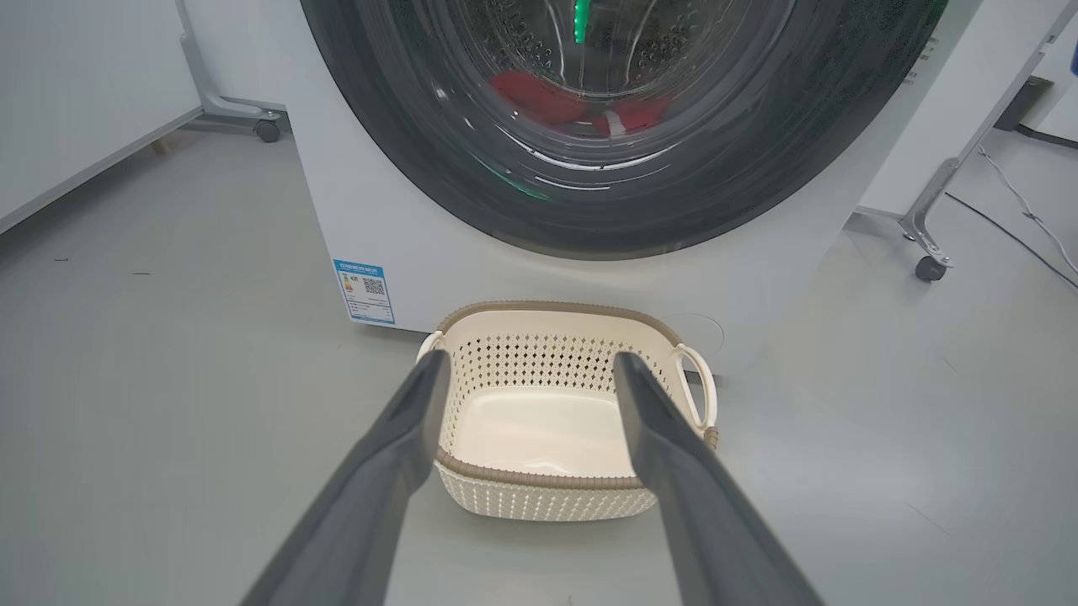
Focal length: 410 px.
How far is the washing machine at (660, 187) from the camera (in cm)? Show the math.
Real span ~ 59.5 cm
Endpoints: (309, 187), (867, 187)
Apparent span = 867 - 309 = 558 px
Depth = focal length * real span / apparent span = 410 * 59.5 / 558 = 43.7 cm
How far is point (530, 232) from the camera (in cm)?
42.8
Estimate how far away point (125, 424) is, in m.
0.49
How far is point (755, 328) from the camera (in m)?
0.55
